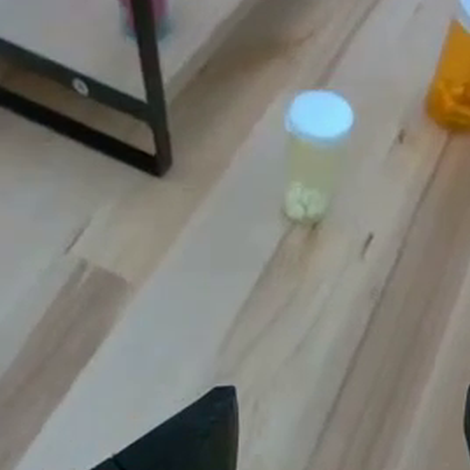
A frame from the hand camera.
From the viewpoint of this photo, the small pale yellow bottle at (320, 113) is 22.8 cm away.
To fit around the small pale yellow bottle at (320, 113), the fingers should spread 2.4 cm.
